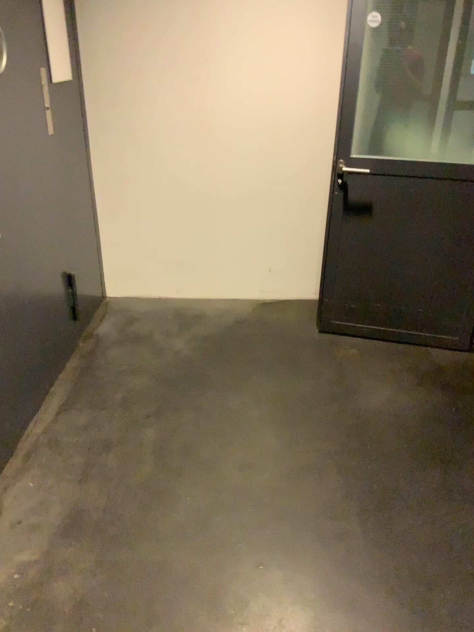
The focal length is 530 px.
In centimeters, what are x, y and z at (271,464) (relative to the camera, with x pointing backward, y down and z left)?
(-218, 64, -15)

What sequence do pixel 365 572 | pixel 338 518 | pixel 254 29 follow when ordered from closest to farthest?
1. pixel 365 572
2. pixel 338 518
3. pixel 254 29

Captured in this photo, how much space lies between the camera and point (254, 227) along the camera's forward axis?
135 inches

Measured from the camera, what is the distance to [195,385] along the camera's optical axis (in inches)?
106

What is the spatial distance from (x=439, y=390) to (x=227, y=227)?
5.37ft

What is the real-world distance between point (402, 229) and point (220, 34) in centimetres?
148

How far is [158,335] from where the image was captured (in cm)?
316

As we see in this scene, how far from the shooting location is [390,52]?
8.18 feet

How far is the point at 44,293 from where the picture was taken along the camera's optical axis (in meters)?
2.51

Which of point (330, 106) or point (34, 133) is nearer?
point (34, 133)

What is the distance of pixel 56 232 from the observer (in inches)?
105

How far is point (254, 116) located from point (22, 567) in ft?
8.41

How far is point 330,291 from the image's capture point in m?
3.10

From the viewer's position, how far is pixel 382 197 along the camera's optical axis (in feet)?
9.09

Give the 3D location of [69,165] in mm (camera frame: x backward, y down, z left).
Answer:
(-2857, -781, 907)

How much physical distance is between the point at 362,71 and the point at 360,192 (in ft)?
1.92

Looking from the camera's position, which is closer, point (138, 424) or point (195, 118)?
point (138, 424)

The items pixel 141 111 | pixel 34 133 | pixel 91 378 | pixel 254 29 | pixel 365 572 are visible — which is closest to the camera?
pixel 365 572

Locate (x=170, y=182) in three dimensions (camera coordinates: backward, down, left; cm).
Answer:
(-331, -79, 41)

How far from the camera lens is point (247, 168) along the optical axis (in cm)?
326

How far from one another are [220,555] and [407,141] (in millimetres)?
2091

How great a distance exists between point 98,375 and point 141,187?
125 centimetres

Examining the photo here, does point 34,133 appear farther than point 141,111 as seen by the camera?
No
